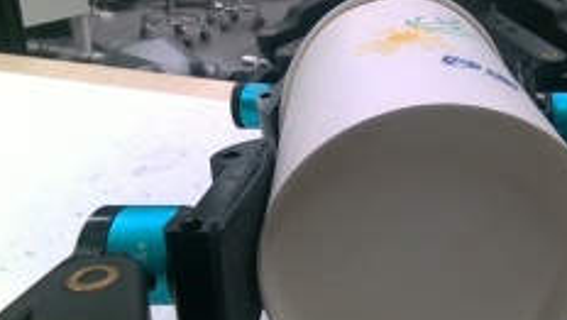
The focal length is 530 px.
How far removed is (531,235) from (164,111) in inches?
17.87

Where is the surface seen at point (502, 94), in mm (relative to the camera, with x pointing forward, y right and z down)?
(79, 34, -10)

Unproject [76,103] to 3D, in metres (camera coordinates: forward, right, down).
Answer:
(0.511, -0.181, -0.050)

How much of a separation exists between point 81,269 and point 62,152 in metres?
0.368

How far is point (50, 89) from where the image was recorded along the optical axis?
0.543 metres

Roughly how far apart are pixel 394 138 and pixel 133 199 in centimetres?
30.6

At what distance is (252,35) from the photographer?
11.515 ft

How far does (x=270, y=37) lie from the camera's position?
199 millimetres

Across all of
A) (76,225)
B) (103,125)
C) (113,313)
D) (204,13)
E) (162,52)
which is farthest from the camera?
(204,13)

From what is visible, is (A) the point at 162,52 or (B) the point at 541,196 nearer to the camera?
(B) the point at 541,196

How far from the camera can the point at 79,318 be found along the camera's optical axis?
0.065 meters

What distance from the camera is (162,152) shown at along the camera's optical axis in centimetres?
42.5

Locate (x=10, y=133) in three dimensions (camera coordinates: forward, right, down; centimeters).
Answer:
(44.7, -20.6, -2.0)

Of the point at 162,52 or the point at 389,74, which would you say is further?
the point at 162,52

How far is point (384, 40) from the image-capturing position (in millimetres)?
104

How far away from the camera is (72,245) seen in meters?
0.313

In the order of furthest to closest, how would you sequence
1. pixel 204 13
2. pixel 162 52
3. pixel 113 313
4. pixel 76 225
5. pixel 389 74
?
pixel 204 13, pixel 162 52, pixel 76 225, pixel 389 74, pixel 113 313

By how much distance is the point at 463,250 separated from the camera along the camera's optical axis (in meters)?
0.081

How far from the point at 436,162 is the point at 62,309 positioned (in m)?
0.052

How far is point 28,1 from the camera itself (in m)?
2.365

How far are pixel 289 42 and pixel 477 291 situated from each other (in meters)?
0.136

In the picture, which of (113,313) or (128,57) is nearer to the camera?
(113,313)

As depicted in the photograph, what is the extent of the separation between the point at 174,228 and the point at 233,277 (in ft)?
0.038
